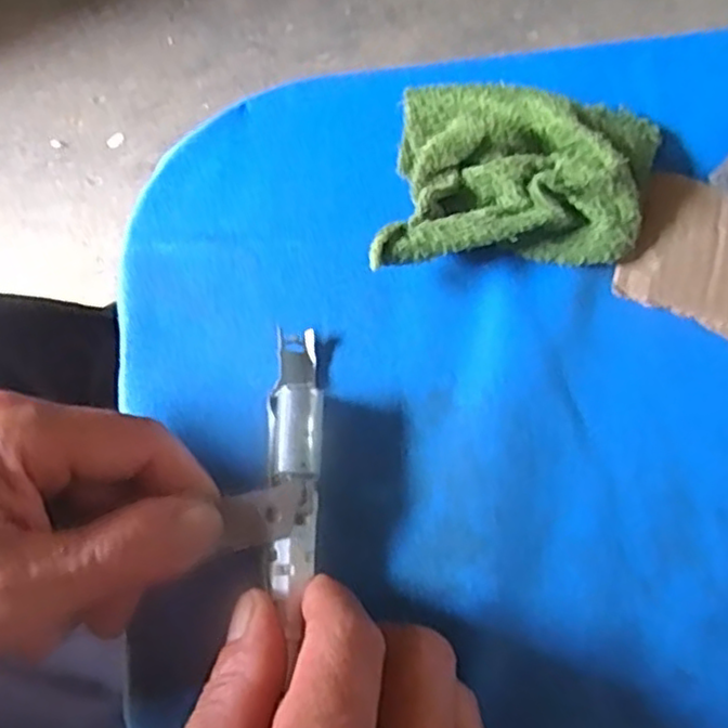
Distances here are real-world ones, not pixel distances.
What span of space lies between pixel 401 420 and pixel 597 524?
0.261 feet

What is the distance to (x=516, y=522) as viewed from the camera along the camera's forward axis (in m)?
0.269

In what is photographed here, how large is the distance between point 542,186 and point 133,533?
0.667 feet

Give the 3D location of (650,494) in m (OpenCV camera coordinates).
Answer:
(0.104, 0.047, 0.275)

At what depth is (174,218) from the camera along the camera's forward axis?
328 mm

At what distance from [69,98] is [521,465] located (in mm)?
1173

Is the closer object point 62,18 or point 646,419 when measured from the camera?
point 646,419

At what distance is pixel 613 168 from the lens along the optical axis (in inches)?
11.95

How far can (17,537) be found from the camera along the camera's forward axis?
0.223m

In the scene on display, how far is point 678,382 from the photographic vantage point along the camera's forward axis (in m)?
0.296

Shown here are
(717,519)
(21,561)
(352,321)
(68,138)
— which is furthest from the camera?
(68,138)

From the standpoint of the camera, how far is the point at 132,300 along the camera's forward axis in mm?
313

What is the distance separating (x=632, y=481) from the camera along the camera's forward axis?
27.8 cm

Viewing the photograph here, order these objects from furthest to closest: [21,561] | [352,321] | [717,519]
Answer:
[352,321], [717,519], [21,561]

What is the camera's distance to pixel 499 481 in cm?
27.5

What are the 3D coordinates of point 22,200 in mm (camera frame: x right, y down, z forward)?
(-505, -241, 1120)

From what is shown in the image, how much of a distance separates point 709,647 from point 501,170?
0.191 metres

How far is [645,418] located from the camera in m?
0.289

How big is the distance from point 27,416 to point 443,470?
5.57 inches

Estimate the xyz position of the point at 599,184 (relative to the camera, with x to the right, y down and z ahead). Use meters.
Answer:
(0.095, -0.072, 0.305)

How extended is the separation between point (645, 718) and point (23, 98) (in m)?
1.291

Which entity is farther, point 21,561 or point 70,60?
point 70,60

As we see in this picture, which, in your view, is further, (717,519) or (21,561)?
(717,519)
